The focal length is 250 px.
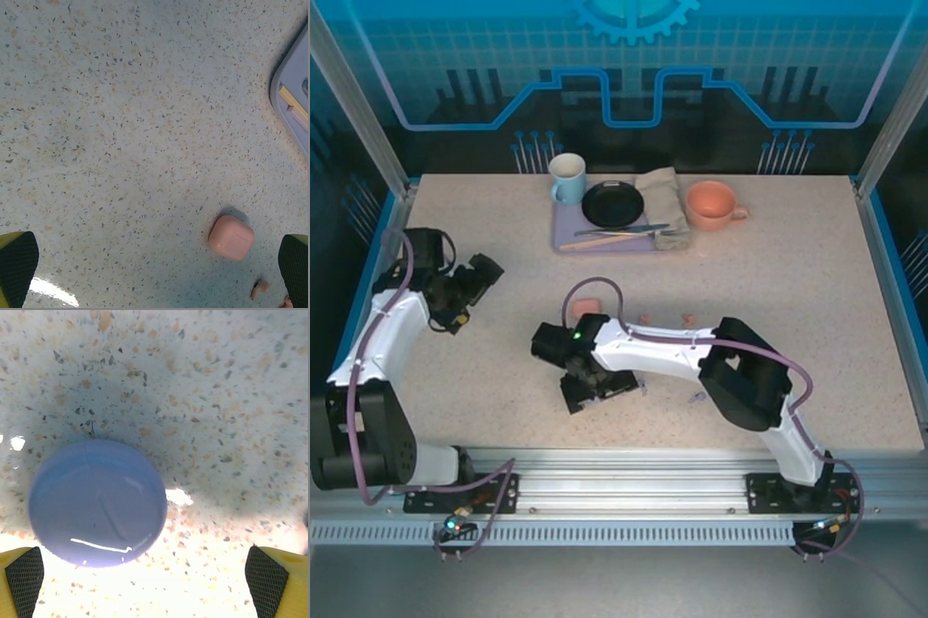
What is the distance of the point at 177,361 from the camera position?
0.275 feet

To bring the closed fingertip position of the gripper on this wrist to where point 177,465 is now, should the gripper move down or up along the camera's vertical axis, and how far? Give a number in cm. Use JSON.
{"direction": "up", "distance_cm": 3.5}

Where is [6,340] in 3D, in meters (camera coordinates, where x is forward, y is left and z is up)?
(0.076, 0.046, 0.039)

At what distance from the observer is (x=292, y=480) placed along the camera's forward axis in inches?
4.18

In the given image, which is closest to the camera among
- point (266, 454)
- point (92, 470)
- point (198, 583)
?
point (92, 470)

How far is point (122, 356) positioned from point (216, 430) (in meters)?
0.04

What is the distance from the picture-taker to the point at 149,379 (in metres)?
0.09

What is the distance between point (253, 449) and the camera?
0.324ft

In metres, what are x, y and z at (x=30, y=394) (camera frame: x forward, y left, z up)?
(0.083, 0.042, 0.024)

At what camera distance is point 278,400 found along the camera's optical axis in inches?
3.64

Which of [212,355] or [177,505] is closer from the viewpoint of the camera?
[212,355]

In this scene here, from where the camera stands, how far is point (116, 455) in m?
0.08

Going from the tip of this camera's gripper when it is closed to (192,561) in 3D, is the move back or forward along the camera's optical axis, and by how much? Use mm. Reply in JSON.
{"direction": "forward", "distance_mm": 26}

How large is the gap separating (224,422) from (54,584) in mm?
105

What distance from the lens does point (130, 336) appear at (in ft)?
0.26

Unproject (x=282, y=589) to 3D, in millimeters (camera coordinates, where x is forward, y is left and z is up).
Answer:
(72, -36, -35)

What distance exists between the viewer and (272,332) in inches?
3.28

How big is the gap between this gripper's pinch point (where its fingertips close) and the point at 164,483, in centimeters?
3.0

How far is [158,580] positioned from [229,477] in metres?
0.06

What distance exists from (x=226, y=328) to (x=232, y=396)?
0.02 meters

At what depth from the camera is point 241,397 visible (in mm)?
91

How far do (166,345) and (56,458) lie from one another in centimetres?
5.2

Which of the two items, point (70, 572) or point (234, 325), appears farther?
point (70, 572)

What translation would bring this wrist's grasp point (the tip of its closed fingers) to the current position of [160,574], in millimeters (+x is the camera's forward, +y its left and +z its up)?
(27, -7, -17)

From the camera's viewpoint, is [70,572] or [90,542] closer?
[90,542]

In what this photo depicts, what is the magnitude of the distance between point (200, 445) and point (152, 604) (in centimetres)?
8.7

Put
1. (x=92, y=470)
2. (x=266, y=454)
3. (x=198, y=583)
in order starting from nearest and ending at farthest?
(x=92, y=470), (x=266, y=454), (x=198, y=583)
